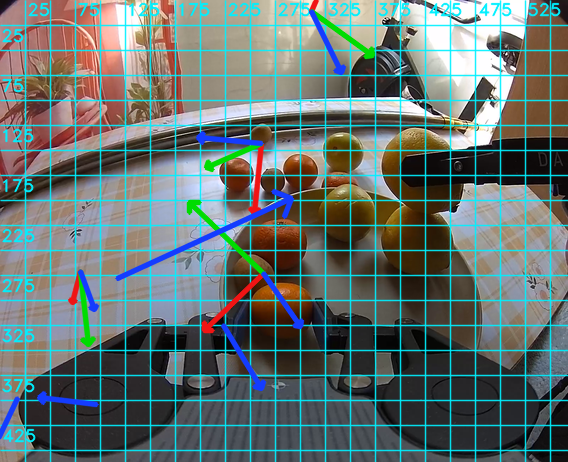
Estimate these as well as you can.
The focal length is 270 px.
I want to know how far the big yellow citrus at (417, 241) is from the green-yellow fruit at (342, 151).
147 millimetres
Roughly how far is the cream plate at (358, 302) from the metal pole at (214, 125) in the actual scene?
288 millimetres
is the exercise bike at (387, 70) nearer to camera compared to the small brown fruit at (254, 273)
no
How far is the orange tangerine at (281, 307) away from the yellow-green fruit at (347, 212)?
101 millimetres
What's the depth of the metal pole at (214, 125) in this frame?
330 millimetres
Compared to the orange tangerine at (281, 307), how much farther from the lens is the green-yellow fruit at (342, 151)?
145 millimetres
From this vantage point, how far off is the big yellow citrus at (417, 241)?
174 millimetres
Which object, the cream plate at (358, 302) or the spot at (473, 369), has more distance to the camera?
the cream plate at (358, 302)
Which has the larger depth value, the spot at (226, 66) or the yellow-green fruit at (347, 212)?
the spot at (226, 66)
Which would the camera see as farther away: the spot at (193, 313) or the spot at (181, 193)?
the spot at (181, 193)
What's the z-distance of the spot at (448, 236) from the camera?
170 millimetres
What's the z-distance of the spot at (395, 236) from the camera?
185 millimetres
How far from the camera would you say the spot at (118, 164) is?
310 millimetres
